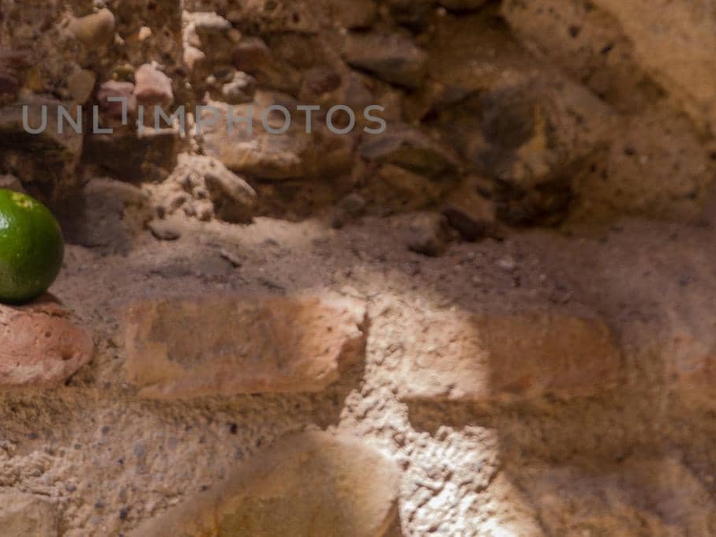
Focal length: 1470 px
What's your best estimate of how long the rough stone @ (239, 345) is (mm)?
124mm
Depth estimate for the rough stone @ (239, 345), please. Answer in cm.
77cm
